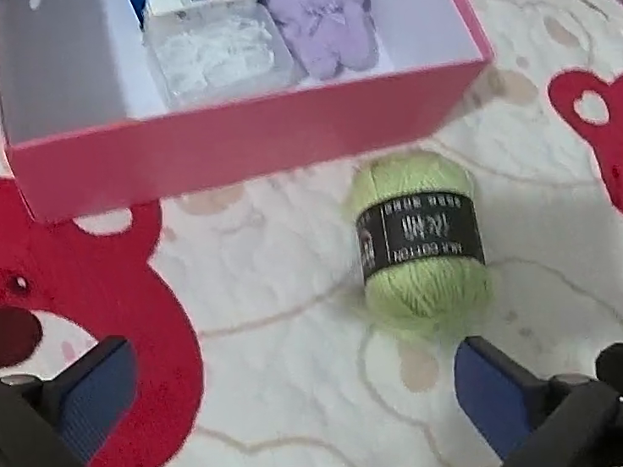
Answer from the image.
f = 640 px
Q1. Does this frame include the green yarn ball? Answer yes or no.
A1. Yes

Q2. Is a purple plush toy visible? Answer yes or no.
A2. Yes

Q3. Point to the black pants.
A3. I can't find the black pants in this picture.

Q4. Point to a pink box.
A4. (249, 151)

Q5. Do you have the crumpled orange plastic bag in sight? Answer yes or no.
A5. No

